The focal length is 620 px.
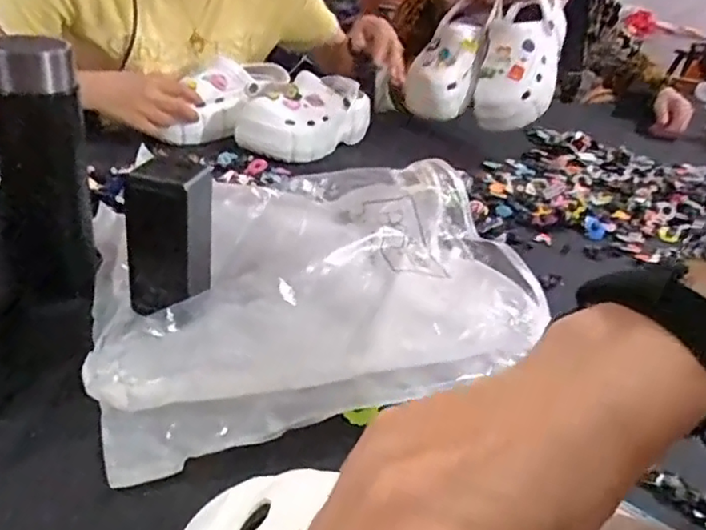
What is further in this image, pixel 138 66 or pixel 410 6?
pixel 410 6

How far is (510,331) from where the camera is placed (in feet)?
1.54

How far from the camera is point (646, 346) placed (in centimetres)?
21.3

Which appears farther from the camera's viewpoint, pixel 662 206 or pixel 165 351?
pixel 662 206

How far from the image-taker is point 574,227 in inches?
30.71

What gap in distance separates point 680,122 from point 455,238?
842mm

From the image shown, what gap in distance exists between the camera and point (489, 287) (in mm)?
509

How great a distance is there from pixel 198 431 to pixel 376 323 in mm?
155

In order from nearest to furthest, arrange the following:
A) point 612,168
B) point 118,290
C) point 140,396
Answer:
point 140,396, point 118,290, point 612,168

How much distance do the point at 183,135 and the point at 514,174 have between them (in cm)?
48.0

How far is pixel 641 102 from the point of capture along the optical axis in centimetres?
140.3

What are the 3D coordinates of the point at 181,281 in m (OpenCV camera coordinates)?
(-0.137, 0.013, 0.496)

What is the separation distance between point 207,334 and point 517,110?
0.68 metres

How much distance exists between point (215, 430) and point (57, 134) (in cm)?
26.7

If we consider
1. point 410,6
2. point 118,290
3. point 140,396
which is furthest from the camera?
point 410,6

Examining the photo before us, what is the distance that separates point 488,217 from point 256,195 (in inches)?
11.95

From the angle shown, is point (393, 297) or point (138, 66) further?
point (138, 66)

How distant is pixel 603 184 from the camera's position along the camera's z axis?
0.95 m

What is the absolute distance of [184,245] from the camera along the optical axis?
18.98 inches

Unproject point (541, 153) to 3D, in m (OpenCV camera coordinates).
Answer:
(0.310, -0.183, 1.019)

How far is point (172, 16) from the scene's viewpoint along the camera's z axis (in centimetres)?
86.6

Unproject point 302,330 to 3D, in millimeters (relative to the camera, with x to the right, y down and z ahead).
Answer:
(-40, 51, 483)

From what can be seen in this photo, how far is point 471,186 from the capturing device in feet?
2.70
